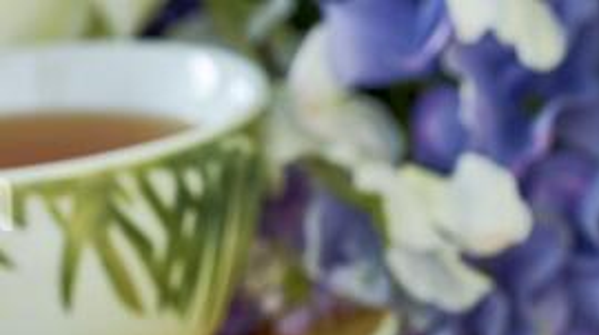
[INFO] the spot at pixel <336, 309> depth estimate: 730 millimeters
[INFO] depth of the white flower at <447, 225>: 697 millimeters
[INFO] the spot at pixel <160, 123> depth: 705 millimeters
